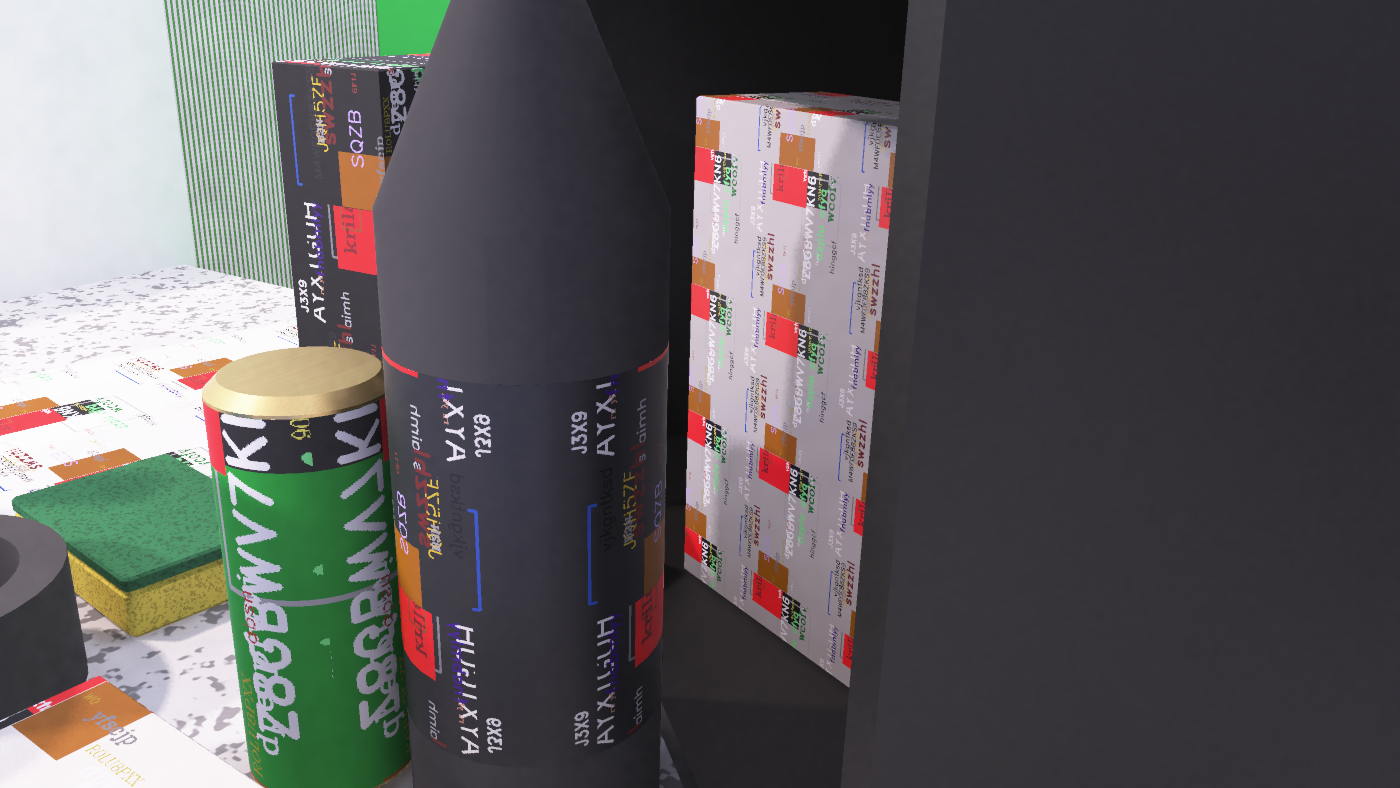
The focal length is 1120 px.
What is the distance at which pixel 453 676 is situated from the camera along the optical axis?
0.984 ft

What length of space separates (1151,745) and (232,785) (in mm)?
200

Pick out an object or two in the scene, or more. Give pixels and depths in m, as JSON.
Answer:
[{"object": "can", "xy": [310, 564], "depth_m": 0.315}]

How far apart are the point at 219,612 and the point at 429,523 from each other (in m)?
0.211

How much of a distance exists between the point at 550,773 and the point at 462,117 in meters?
0.175

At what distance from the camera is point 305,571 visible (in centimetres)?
31.5

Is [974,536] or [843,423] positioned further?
[843,423]

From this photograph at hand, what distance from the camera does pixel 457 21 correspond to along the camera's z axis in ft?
0.864

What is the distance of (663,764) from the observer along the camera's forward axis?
37.0 centimetres

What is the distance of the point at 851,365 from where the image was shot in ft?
1.182

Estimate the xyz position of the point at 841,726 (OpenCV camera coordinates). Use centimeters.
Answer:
(4.7, 11.0, 37.1)

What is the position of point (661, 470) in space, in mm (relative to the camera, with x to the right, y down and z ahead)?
(-11, 21, 307)

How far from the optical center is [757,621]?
0.432 metres

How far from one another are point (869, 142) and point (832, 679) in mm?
186

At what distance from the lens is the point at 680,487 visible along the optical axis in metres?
0.545

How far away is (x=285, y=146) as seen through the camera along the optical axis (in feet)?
1.599

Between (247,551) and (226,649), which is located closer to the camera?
(247,551)

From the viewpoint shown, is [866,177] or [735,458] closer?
[866,177]
